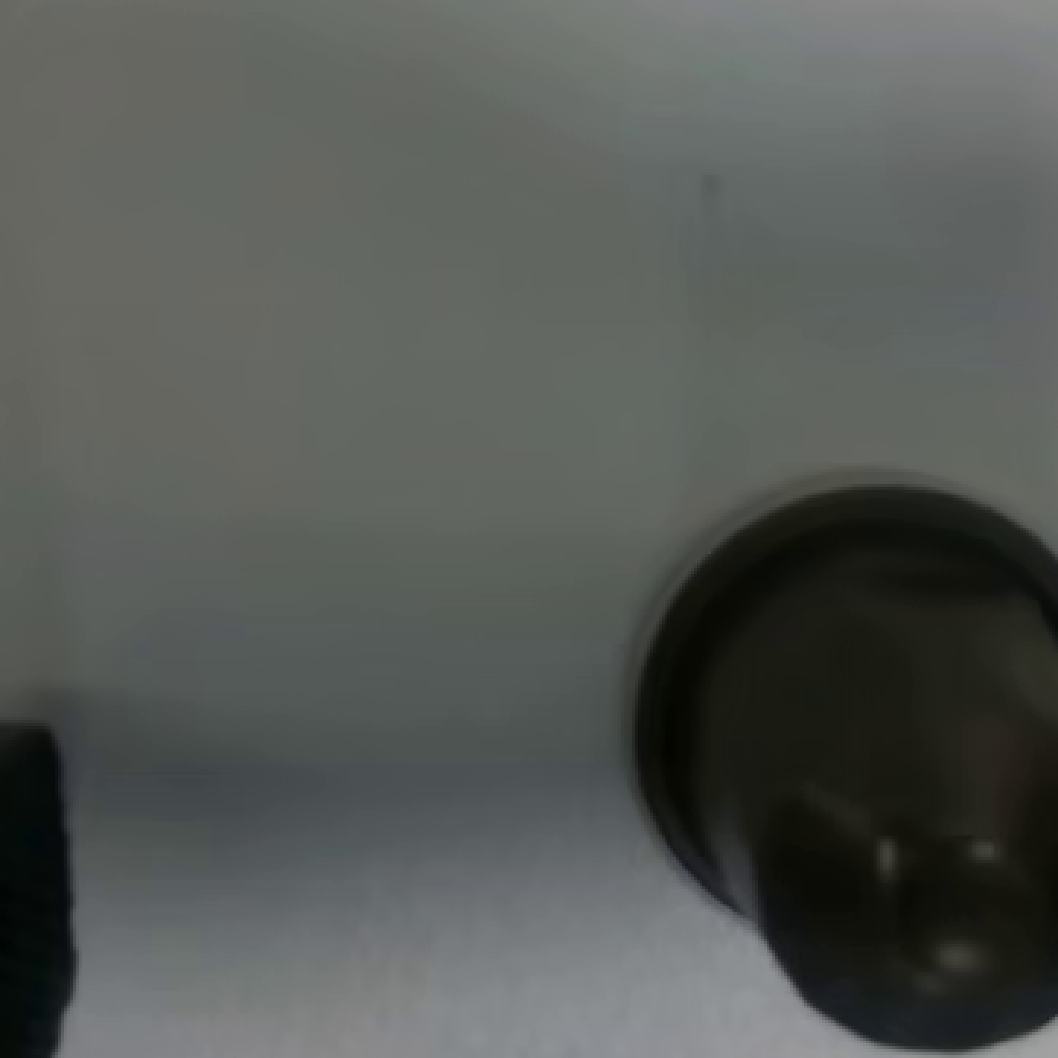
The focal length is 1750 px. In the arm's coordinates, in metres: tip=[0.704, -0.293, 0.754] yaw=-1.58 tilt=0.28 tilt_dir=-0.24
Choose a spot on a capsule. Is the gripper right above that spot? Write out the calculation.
Capsule: pixel (893, 770)
Where the gripper would land: (671, 836)
Gap right in the image ≈ 0.010 m
Gap up in the image ≈ 0.013 m
Image right, in the arm's axes = (cos(yaw), sin(yaw)) = (cos(-1.58), sin(-1.58)) = (-0.009, -1.000)
Image up, in the arm's axes = (-sin(yaw), cos(yaw)) = (1.000, -0.009)
Move = gap right · image right + gap up · image up = 0.010 · (-0.009, -1.000) + 0.013 · (1.000, -0.009) = (0.013, -0.010) m
Target = tip + move = (0.704, -0.293) + (0.013, -0.010) = (0.717, -0.303) m
Distance to move = √(0.013² + (-0.010)²) = 0.016 m
Lined up (within 0.02 m)? 0.016 < 0.02, so yes
